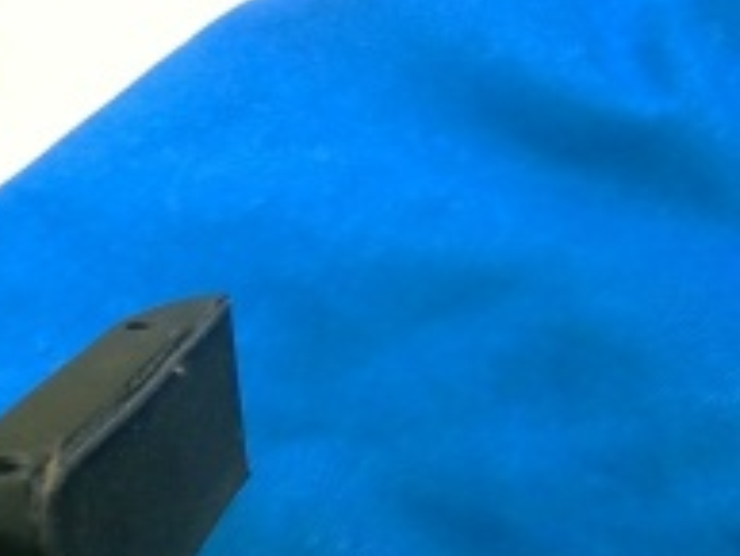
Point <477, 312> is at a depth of 0.120 meters.
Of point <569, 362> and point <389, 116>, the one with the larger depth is point <389, 116>.
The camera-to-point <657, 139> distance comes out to 0.129 meters.
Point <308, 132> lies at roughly 0.140 meters from the camera.
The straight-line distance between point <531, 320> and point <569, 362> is 0.008 meters.
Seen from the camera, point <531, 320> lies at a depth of 0.117 meters.
